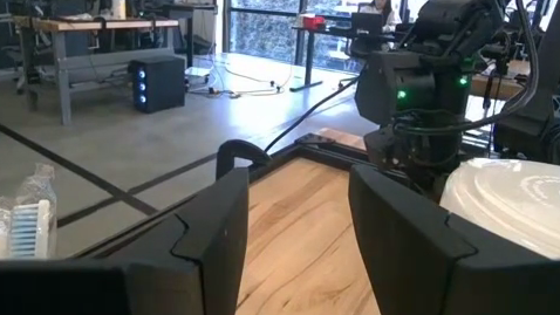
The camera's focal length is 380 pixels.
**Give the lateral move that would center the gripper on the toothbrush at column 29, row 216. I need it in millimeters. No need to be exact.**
left 128 millimeters

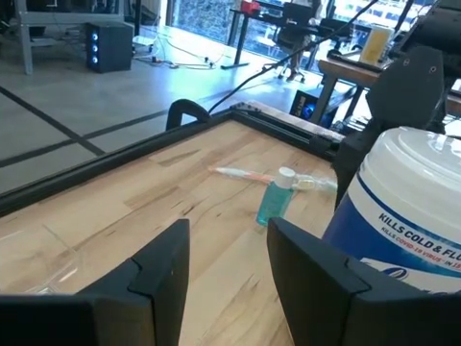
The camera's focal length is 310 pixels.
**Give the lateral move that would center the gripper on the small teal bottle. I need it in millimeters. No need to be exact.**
right 89 millimeters

